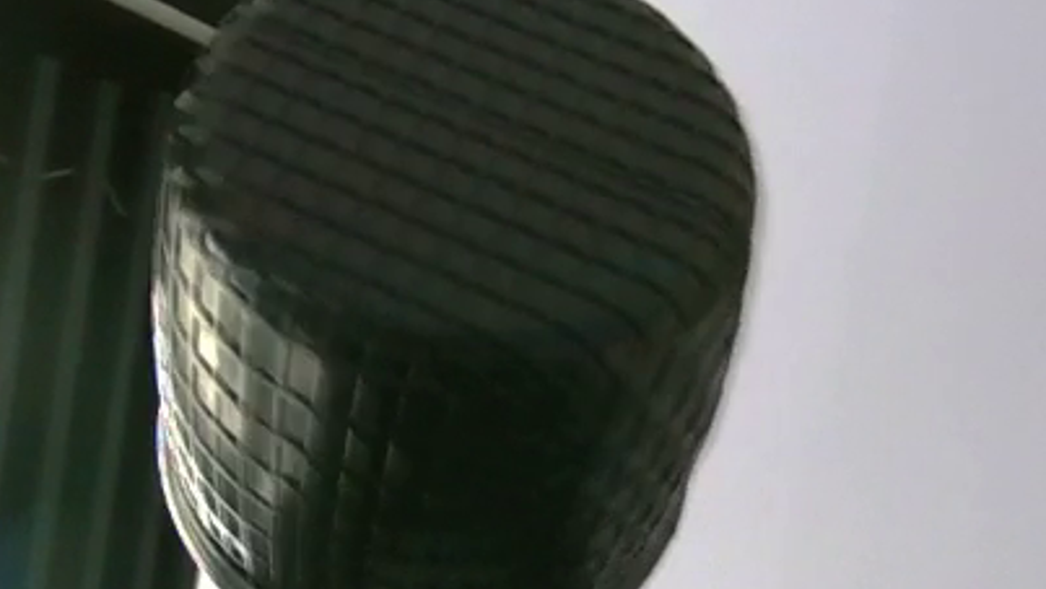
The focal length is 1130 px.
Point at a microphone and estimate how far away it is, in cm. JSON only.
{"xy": [452, 258], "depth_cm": 7.5}
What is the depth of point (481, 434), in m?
0.08
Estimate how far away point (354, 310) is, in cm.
7.3
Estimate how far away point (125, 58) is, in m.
2.13
